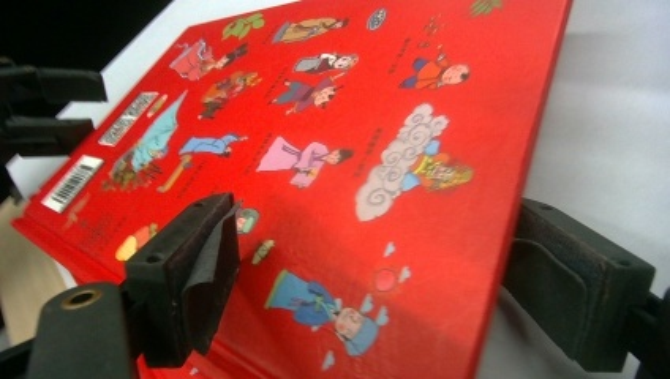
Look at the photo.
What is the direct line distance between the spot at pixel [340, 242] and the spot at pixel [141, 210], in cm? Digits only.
11.3
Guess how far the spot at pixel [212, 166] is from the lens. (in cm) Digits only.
14.9
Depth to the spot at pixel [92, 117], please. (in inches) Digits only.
12.9
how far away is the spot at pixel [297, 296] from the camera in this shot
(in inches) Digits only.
3.3
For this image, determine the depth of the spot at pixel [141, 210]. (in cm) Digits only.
15.6
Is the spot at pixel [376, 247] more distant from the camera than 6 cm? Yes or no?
yes
